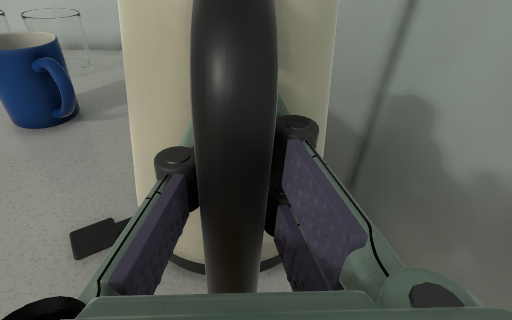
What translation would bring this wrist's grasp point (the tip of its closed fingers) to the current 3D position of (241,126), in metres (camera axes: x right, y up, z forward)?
(0.006, -0.004, -0.059)

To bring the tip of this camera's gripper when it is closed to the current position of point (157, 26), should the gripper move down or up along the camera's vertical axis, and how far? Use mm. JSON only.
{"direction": "up", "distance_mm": 47}

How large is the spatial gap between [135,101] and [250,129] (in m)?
0.113

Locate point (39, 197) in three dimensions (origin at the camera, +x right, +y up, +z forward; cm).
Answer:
(-19.9, -3.4, 26.2)

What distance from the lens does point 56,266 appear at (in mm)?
209

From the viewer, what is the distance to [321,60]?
15.1 cm

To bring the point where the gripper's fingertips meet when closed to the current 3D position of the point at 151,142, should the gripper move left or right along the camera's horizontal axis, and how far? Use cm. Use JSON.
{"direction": "left", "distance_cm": 5.0}

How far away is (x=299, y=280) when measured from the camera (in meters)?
0.084

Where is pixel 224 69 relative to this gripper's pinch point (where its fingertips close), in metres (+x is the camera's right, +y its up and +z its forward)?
(0.003, 0.009, -0.064)

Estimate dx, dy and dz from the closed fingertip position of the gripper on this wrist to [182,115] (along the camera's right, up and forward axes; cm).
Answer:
(-2.7, 1.0, 1.4)

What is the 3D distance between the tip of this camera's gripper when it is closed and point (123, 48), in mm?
83

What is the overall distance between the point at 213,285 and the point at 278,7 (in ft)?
0.383

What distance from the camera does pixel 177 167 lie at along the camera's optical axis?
89 mm

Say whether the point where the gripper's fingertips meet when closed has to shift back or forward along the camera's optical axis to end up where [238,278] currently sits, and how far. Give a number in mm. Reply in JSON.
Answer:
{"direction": "back", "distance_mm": 26}

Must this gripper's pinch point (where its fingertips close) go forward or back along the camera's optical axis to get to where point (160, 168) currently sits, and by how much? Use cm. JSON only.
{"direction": "back", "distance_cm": 4.0}

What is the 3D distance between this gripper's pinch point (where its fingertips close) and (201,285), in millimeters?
129

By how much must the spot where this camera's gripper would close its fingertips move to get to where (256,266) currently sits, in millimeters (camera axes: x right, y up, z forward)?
(10, -52, -22)

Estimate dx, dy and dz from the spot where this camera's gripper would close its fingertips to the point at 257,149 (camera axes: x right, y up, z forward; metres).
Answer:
(0.010, -0.009, -0.054)

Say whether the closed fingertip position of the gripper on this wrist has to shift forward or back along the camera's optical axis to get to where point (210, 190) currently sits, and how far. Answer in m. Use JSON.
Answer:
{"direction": "back", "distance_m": 0.047}
